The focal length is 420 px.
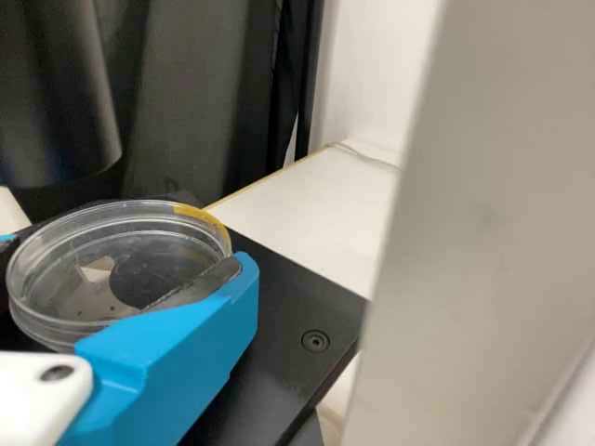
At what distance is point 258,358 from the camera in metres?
0.15

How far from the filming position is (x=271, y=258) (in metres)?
0.20

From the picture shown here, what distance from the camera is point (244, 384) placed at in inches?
5.74

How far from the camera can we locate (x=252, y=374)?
14.9 centimetres

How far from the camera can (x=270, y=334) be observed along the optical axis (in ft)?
0.54

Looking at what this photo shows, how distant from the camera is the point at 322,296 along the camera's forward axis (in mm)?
179
